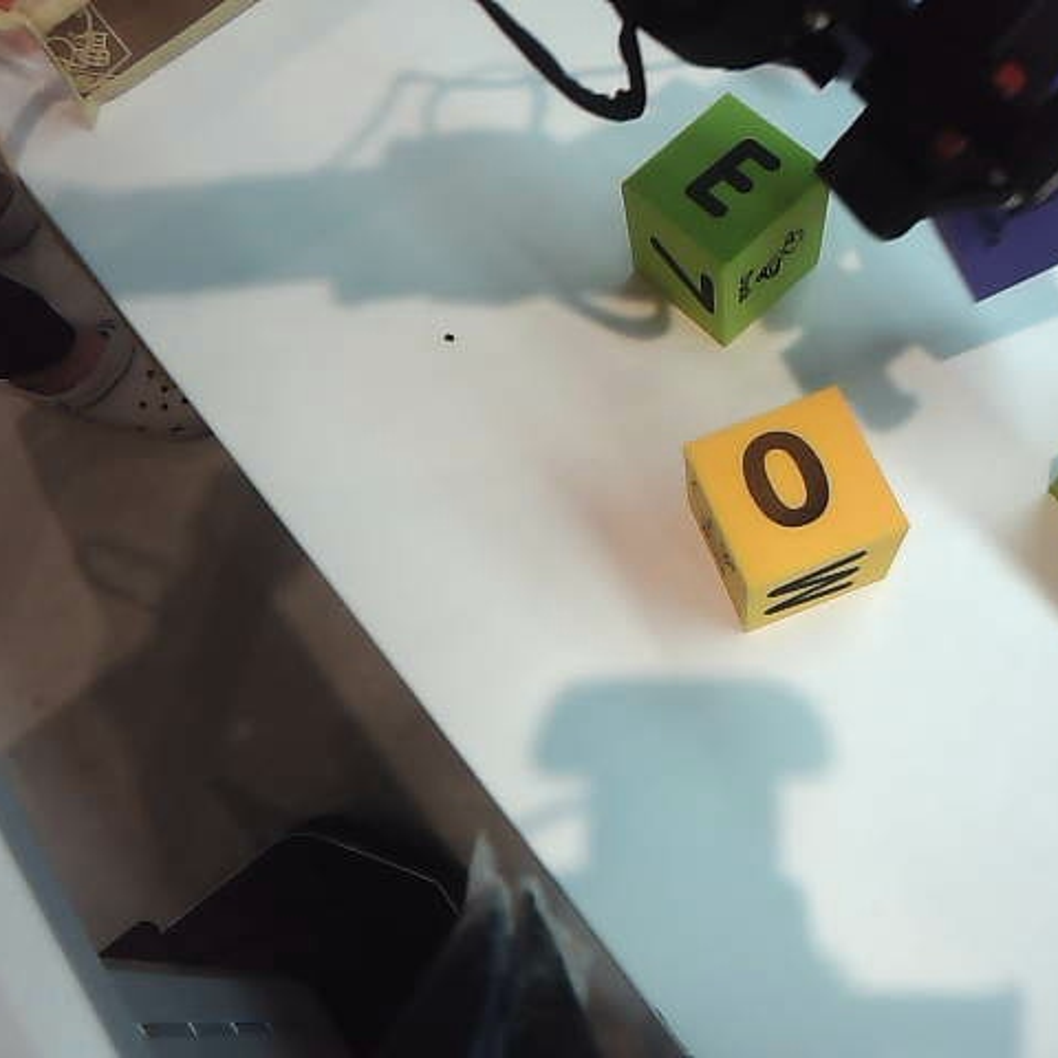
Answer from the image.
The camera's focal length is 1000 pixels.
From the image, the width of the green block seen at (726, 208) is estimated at 6.9 centimetres.
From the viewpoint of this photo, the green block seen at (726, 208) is 32.5 centimetres away.
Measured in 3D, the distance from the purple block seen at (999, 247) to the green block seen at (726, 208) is 8.7 centimetres.
